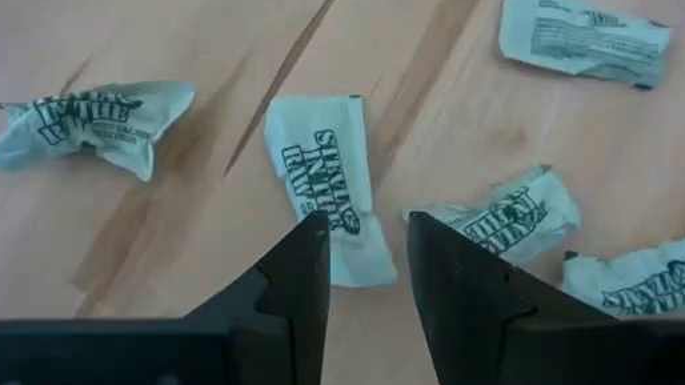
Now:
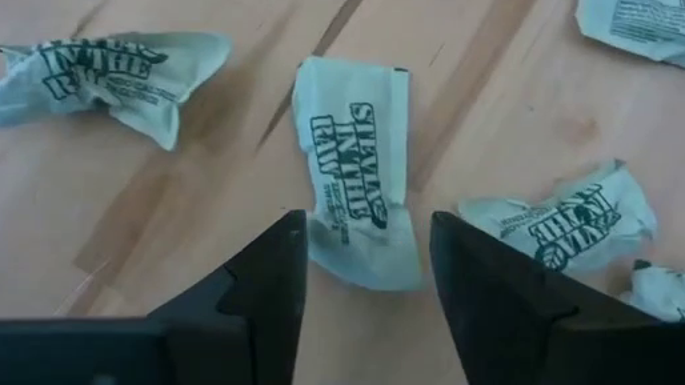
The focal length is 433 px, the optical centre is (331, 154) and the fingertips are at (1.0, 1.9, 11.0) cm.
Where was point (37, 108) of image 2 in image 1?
[35, 153]
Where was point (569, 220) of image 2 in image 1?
[499, 219]
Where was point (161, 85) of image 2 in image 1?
[138, 126]
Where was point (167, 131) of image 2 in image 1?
[145, 164]
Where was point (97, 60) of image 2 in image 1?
[83, 110]
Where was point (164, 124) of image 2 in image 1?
[142, 159]
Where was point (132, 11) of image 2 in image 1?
[112, 66]
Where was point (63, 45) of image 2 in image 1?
[53, 100]
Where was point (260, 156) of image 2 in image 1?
[228, 179]
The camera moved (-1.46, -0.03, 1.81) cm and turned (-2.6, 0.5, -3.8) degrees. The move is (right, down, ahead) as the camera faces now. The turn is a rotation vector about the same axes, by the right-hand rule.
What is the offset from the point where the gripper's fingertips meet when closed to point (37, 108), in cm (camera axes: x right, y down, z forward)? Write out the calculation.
Same point in image 1: (35, 153)
Lens distortion: small
Corrected for the turn = (35, 153) rotated by (2.6, -0.5, 3.8) degrees = (30, 113)
Disparity in x = 30 - 37 = -7 px, too small to triangulate
Depth ~ 9.8 cm
Right of the camera = (x - centre x) * depth / focal length = (37 - 331) * 9.8 / 433 = -6.7 cm
Down from the camera = (y - centre y) * depth / focal length = (108 - 154) * 9.8 / 433 = -1.0 cm
From the fingertips = (right, down, depth) - fingertips = (-6.7, -1.0, 9.8) - (1.0, 1.9, 11.0) = (-7.7, -2.9, -1.2) cm
Between the fingers? no
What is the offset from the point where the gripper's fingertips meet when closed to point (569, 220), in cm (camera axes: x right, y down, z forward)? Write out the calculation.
Same point in image 1: (499, 219)
Lens distortion: small
Corrected for the turn = (499, 219) rotated by (2.6, -0.5, 3.8) degrees = (490, 210)
Disparity in x = 490 - 569 = -79 px
Pixels from centre = 490 - 331 = 159 px
Depth = (focal length * move right - pixels from centre * move ahead) / disparity = (433 * (-1.46) - 159 * 1.81) / (-79) = (-632.18 - 287.79) / (-79) = -919.97 / (-79) = 11.6 cm
Right of the camera = (x - centre x) * depth / focal length = (569 - 331) * 11.6 / 433 = 6.4 cm
Down from the camera = (y - centre y) * depth / focal length = (220 - 154) * 11.6 / 433 = 1.8 cm
From the fingertips = (right, down, depth) - fingertips = (6.4, 1.8, 11.6) - (1.0, 1.9, 11.0) = (5.4, -0.1, 0.6) cm
Between the fingers? no
